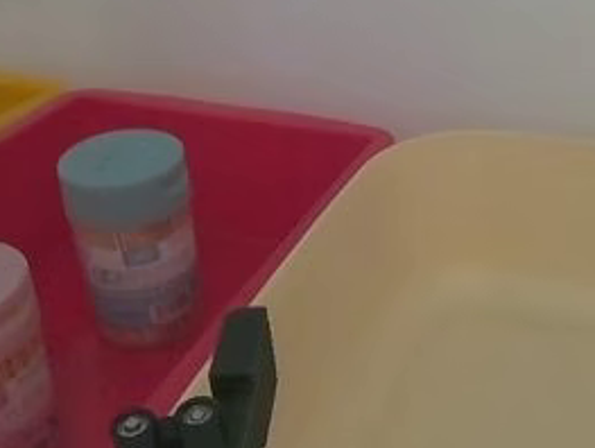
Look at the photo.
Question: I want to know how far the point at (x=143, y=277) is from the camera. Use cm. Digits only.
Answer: 37.1

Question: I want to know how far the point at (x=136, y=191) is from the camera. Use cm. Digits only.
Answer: 35.2

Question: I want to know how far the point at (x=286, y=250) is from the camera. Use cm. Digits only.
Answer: 31.9

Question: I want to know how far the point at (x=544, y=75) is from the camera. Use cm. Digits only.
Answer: 40.2

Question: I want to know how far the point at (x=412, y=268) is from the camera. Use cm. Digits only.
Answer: 40.5

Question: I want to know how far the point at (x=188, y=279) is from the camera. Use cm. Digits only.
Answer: 38.6

